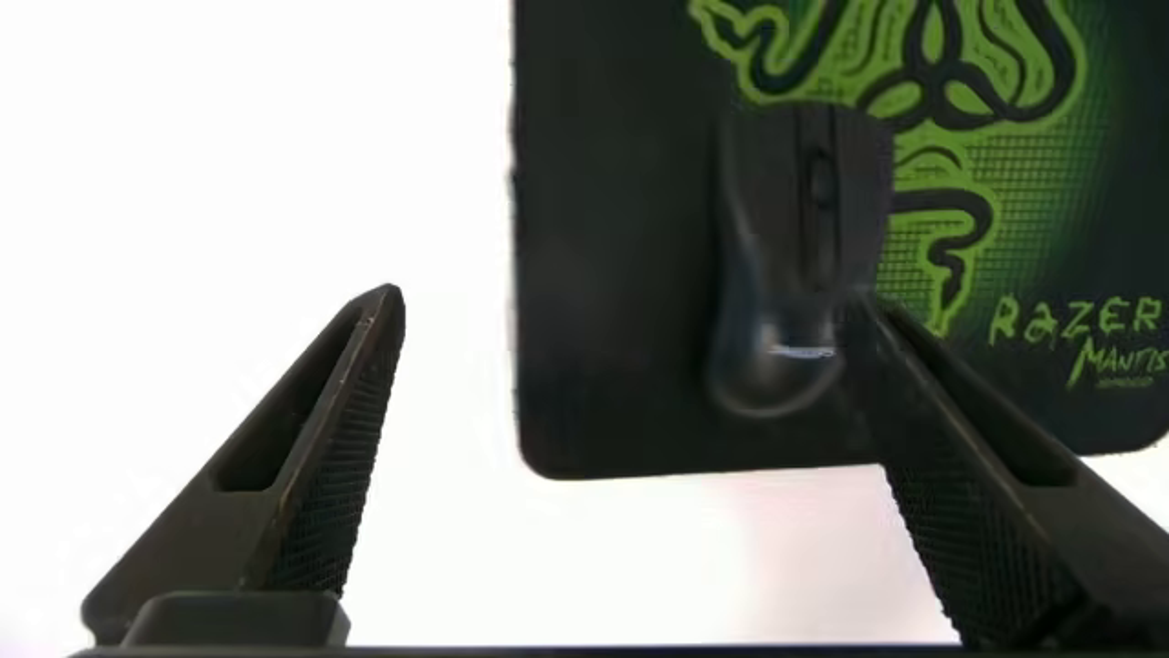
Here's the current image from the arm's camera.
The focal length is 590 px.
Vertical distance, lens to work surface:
8 in
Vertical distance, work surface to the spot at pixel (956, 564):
6 in
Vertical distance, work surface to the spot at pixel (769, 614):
0 in
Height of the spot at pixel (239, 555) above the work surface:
6 in
